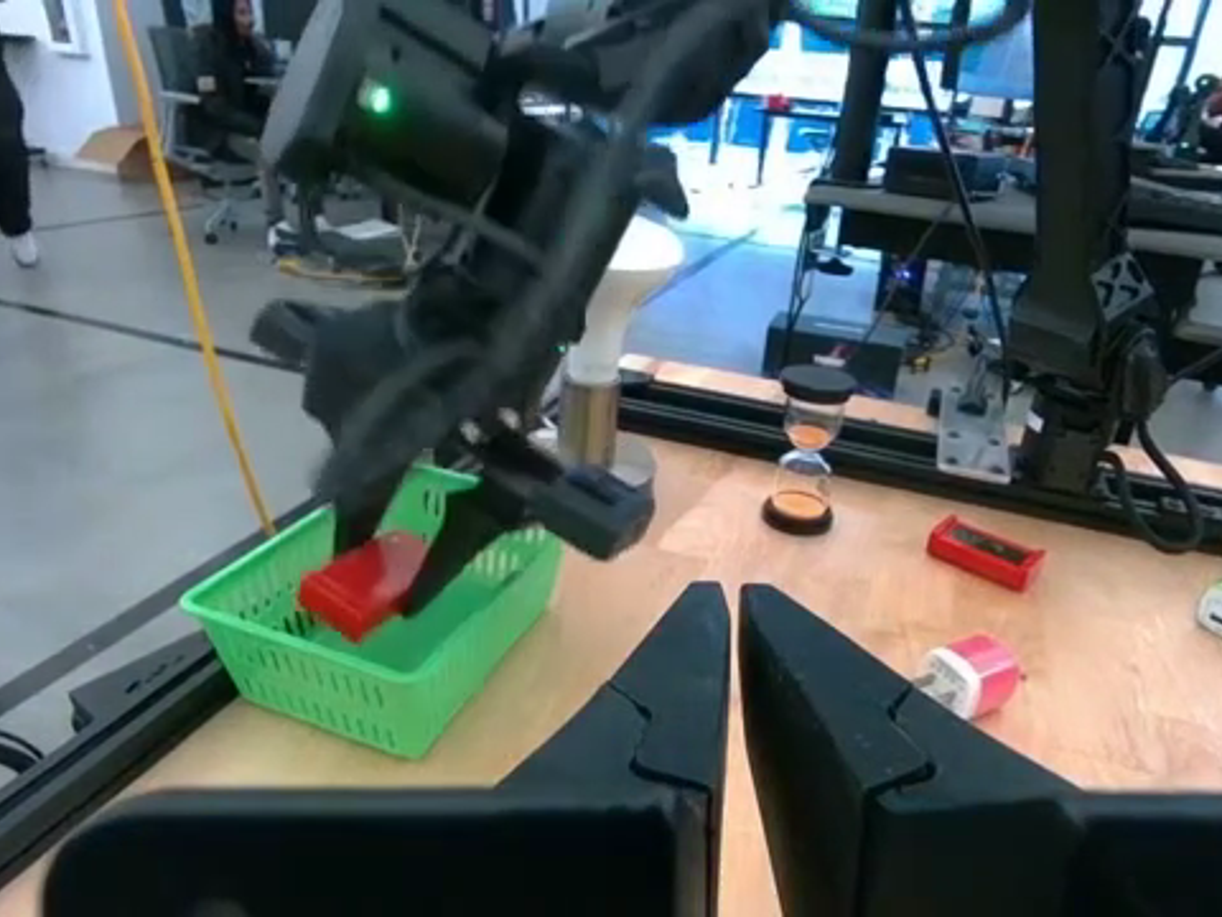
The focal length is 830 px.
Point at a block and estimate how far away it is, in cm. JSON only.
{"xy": [355, 594], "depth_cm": 33.4}
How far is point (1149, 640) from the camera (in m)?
0.443
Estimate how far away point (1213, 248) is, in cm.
82.4
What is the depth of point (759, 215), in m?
4.353
